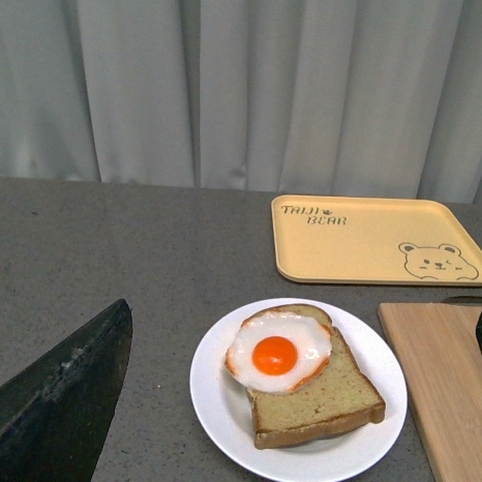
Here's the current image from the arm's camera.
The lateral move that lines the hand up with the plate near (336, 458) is 4.8 centimetres right.
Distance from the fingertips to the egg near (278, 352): 27.6 centimetres.
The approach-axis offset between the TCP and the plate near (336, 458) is 11.5 centimetres.
